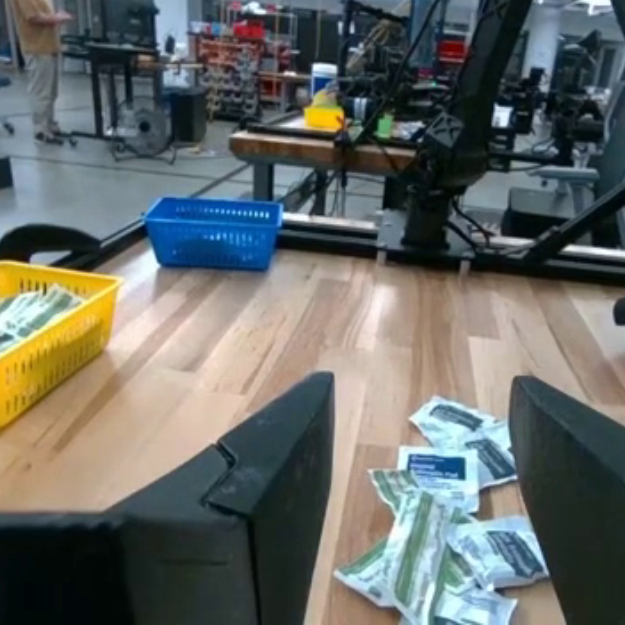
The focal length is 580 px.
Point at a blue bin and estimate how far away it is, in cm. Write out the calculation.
Pixel: (216, 234)
Edge pixels: (148, 230), (274, 236)
Size in pixels = √((274 - 148)² + (236 - 230)²) = 126 px
Real size ≈ 14.1 cm
Distance from the camera = focal length × real size / size in pixels = 580 × 14.1 / 126 = 64.9 cm
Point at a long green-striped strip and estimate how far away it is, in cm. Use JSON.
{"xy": [417, 536], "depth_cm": 31.2}
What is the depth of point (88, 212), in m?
3.12
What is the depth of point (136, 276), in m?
0.64
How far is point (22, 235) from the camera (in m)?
0.61
